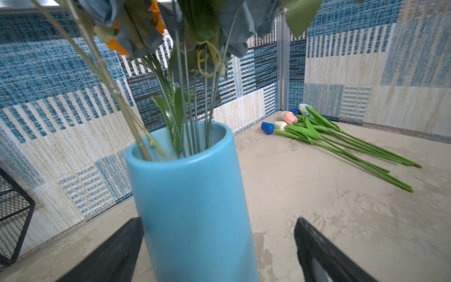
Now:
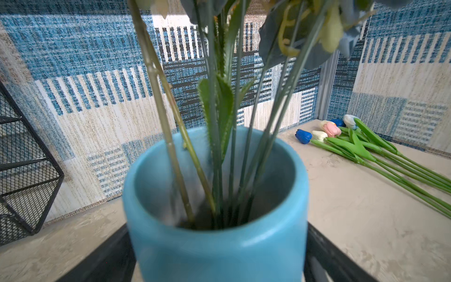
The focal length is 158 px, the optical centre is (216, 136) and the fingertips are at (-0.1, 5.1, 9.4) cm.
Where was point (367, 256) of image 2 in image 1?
[317, 217]
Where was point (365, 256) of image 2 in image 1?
[315, 217]
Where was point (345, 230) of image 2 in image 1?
[301, 201]
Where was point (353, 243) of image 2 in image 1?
[307, 209]
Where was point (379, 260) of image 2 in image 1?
[324, 218]
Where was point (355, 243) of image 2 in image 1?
[308, 209]
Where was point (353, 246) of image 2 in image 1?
[307, 211]
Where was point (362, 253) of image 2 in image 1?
[313, 215]
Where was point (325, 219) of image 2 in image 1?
[286, 195]
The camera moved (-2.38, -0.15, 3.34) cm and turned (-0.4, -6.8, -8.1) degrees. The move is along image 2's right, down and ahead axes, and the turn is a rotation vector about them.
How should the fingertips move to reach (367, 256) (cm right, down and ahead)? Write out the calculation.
In image 1: (317, 217)
Lens distortion: small
Without the rotation = (317, 217) rotated by (0.4, 6.8, 8.1) degrees = (331, 238)
Shift in x = 331 - 367 = -36 px
Pixels from centre = 331 - 216 = 115 px
Depth = (focal length * move right - pixels from centre * move ahead) / shift = (158 * (-2.38) - 115 * 3.34) / (-36) = (-376.04 - 384.1) / (-36) = -760.14 / (-36) = 21.1 cm
Right of the camera ≈ 20.3 cm
Down from the camera ≈ 15.1 cm
From the fingertips = (right, down, depth) - fingertips = (20.3, 15.1, 21.1) - (-0.1, 5.1, 9.4) = (20.4, 10.0, 11.7) cm
Between the fingers? no
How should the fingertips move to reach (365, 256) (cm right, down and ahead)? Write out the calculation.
In image 1: (315, 217)
Lens distortion: small
Without the rotation = (315, 217) rotated by (0.4, 6.8, 8.1) degrees = (329, 238)
Shift in x = 329 - 365 = -36 px
Pixels from centre = 329 - 216 = 113 px
Depth = (focal length * move right - pixels from centre * move ahead) / shift = (158 * (-2.38) - 113 * 3.34) / (-36) = (-376.04 - 377.42) / (-36) = -753.46 / (-36) = 20.9 cm
Right of the camera ≈ 19.7 cm
Down from the camera ≈ 14.9 cm
From the fingertips = (right, down, depth) - fingertips = (19.7, 14.9, 20.9) - (-0.1, 5.1, 9.4) = (19.8, 9.8, 11.5) cm
Between the fingers? no
